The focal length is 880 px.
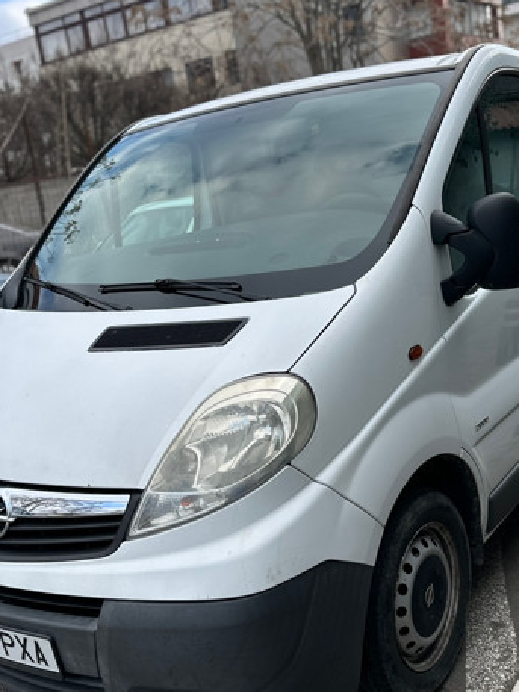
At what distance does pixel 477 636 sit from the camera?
3118 mm

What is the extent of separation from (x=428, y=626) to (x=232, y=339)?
111 cm

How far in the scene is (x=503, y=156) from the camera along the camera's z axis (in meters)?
3.34

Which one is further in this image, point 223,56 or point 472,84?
point 223,56

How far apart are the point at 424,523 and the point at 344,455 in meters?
0.48

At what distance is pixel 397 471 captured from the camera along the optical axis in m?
2.41

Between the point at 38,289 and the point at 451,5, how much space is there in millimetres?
16378

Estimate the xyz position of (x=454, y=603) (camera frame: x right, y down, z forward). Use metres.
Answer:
(0.64, 0.84, 2.80)

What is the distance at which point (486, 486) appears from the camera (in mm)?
2985

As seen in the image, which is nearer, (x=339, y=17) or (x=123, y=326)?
(x=123, y=326)

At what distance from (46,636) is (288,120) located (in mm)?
2039

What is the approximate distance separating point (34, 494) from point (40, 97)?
27031 millimetres

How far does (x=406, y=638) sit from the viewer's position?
257 centimetres

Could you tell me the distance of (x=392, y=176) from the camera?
2871 mm

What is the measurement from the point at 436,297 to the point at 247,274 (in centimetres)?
59

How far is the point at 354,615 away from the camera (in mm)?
2257

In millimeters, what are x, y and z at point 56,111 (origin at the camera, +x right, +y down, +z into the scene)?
(-5985, -6912, 26749)

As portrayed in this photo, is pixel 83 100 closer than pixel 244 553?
No

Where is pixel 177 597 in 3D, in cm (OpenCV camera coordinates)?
(-20, 61, 209)

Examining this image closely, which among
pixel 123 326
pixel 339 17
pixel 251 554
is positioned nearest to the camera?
pixel 251 554

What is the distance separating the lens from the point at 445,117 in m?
2.99

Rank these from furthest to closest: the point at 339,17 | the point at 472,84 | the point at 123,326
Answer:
the point at 339,17
the point at 472,84
the point at 123,326

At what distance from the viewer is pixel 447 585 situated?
9.04 ft
